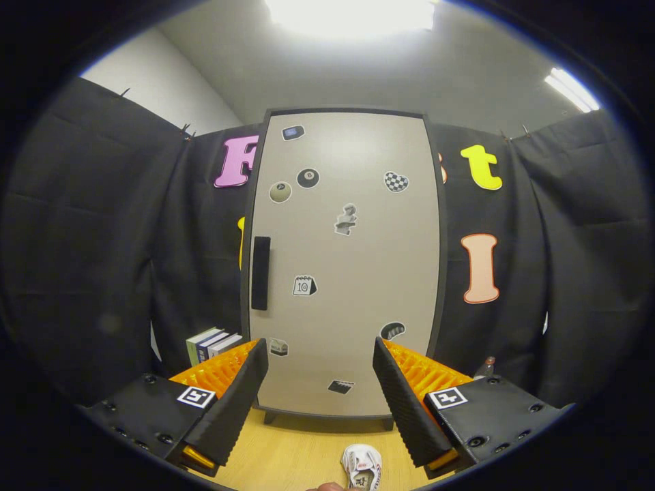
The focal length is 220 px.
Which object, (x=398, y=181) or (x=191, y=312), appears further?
(x=191, y=312)

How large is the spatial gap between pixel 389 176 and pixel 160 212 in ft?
3.476

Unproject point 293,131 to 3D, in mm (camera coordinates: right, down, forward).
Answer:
(-72, -284, 422)

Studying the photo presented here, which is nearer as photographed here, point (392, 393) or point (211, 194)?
point (392, 393)

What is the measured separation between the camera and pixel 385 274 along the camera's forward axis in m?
0.381

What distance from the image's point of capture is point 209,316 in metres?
0.793

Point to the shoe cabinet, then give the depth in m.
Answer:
(346,259), 0.391 m

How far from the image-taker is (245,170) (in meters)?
0.895

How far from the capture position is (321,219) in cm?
40.0

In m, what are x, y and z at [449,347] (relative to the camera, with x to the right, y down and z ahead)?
(0.458, 0.432, 0.664)

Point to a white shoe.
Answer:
(361, 466)

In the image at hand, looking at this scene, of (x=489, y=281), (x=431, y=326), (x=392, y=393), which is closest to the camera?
(x=392, y=393)

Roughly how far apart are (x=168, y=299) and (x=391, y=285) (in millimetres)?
951

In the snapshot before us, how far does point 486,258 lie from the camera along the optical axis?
0.674m

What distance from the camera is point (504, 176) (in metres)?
0.686

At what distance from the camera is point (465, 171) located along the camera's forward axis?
0.722m

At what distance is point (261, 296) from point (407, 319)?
27.4 cm

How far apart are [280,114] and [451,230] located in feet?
2.213

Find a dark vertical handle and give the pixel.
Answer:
(260, 273)

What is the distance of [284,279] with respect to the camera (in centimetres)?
40.0
